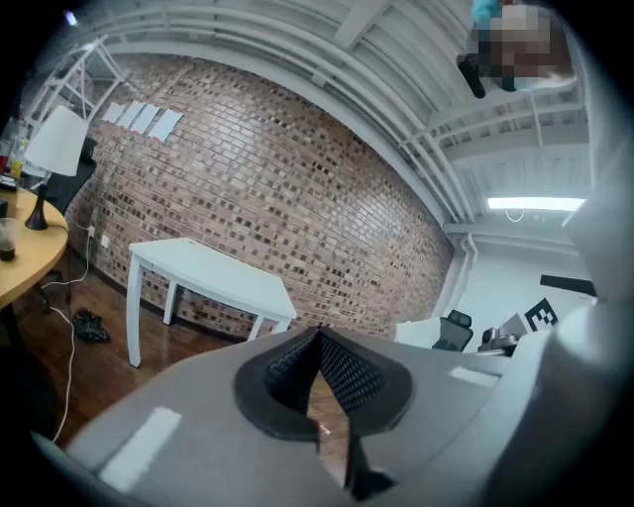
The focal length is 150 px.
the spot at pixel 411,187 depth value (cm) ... 169
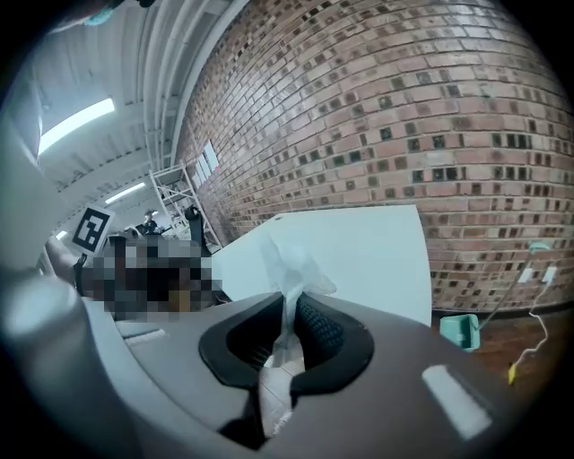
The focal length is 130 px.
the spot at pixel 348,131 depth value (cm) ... 46
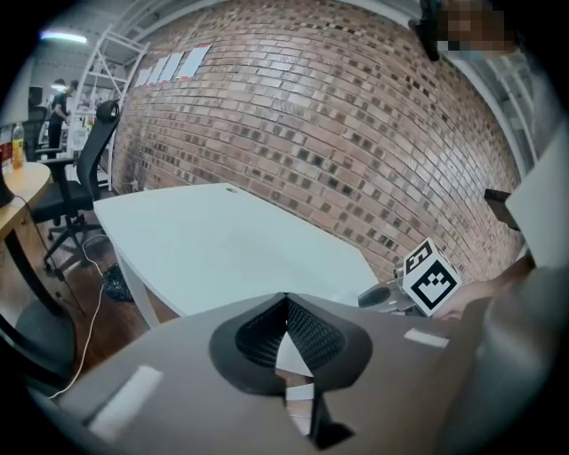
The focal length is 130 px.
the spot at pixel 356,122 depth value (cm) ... 48
